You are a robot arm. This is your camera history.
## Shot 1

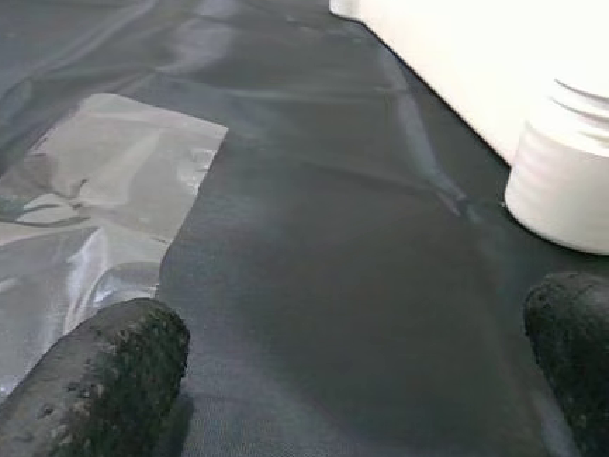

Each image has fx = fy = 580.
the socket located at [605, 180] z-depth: 17.8 cm
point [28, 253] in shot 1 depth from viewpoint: 17.1 cm
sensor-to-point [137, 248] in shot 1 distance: 18.3 cm
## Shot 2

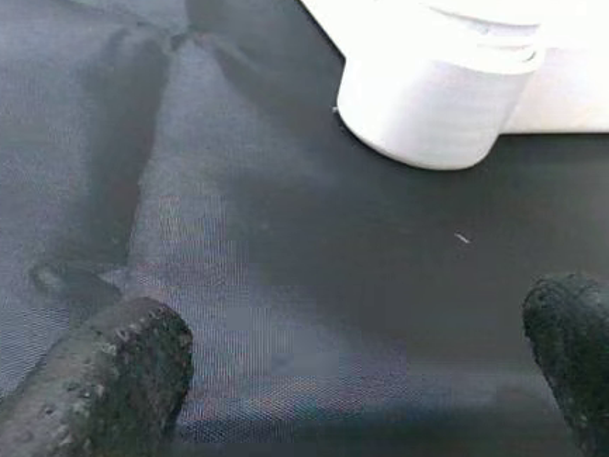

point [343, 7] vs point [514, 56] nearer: point [514, 56]
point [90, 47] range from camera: 19.8 cm
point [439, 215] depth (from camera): 18.0 cm
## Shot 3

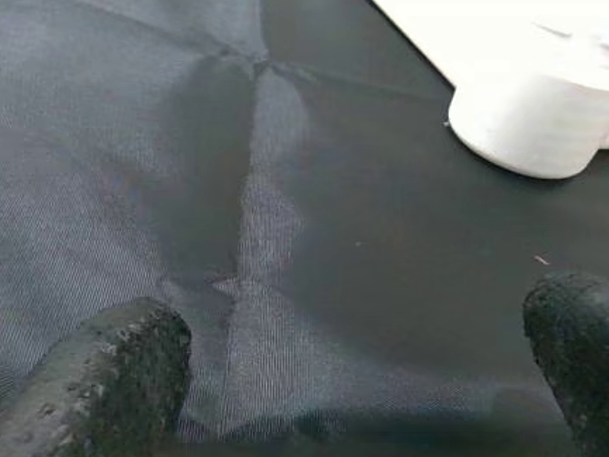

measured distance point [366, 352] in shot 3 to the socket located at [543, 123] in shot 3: 11.1 cm
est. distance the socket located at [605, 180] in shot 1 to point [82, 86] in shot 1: 24.8 cm
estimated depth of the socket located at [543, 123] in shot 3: 19.5 cm
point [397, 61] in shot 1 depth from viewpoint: 39.0 cm
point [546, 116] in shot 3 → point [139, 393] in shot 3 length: 16.8 cm
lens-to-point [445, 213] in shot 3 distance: 18.8 cm
